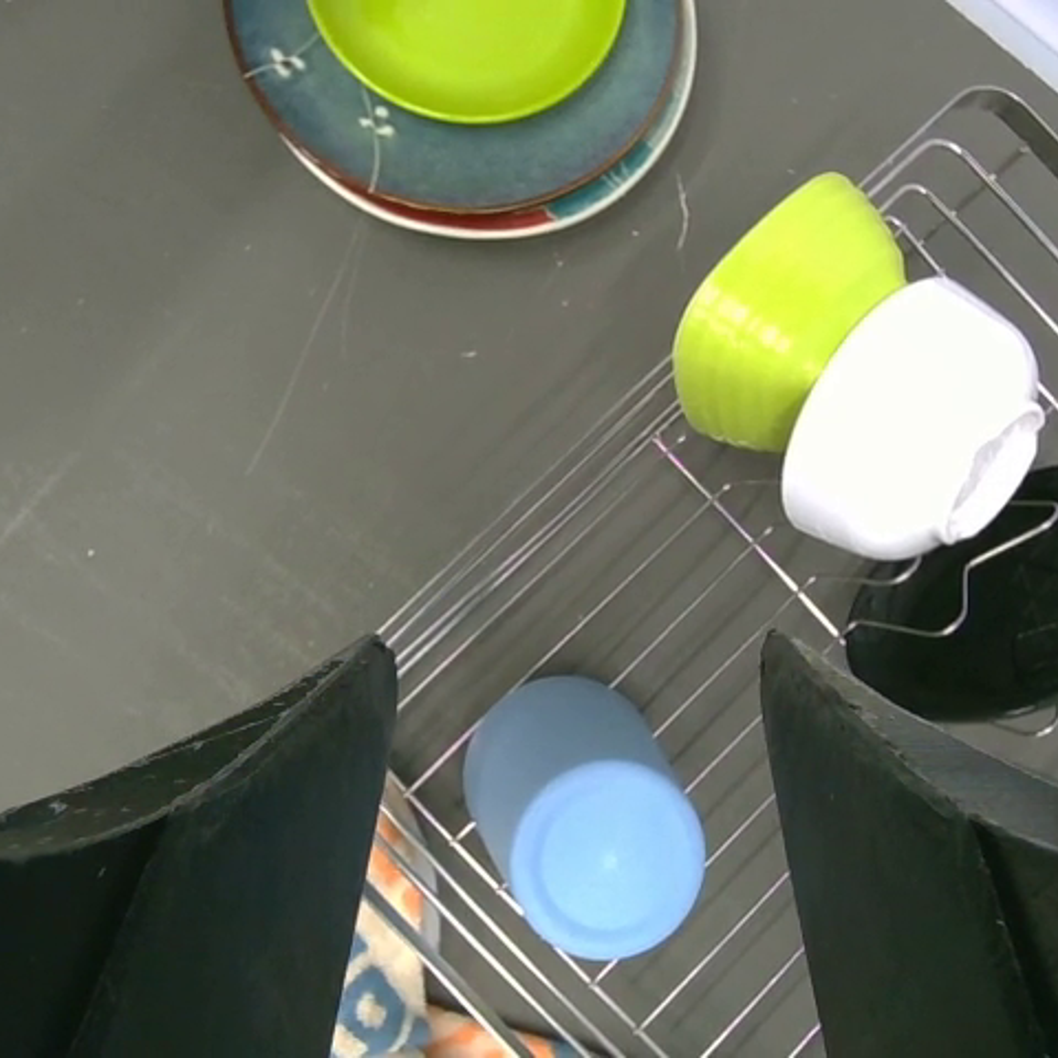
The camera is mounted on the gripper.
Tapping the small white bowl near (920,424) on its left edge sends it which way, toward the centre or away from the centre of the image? away from the centre
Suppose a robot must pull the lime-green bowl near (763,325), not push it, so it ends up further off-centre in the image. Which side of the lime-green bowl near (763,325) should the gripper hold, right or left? right
